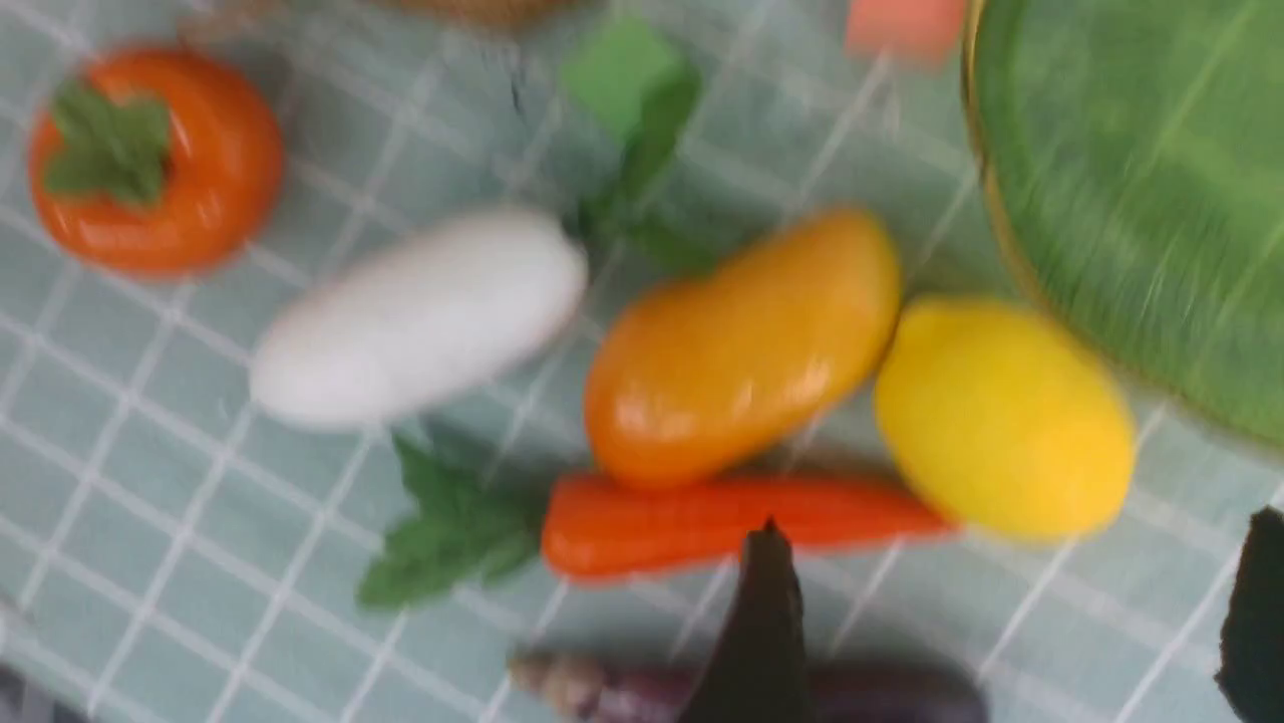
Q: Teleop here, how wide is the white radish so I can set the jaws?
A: about 53 mm
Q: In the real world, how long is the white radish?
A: about 121 mm
